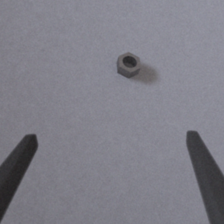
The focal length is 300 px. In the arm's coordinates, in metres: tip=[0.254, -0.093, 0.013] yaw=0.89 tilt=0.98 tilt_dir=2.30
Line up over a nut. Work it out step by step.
Nut: at (130, 60)
Spot straight below the gripper: (93, 182)
Error right in the picture ≈ 0.023 m
Error up in the picture ≈ 0.093 m
Picture right, in the arm's axes = (cos(yaw), sin(yaw)) = (cos(0.89), sin(0.89)) = (0.629, 0.777)
Picture up, in the arm's axes = (-sin(yaw), cos(yaw)) = (-0.777, 0.629)
Move = error right × picture right + error up × picture up = 0.023 × (0.629, 0.777) + 0.093 × (-0.777, 0.629) = (-0.058, 0.076) m
Goal = tip + move = (0.254, -0.093) + (-0.058, 0.076) = (0.196, -0.017) m
Distance to move = √((-0.058)² + 0.076²) = 0.096 m
Lined up before the move (within 0.02 m)? 0.096 ≥ 0.02, so no
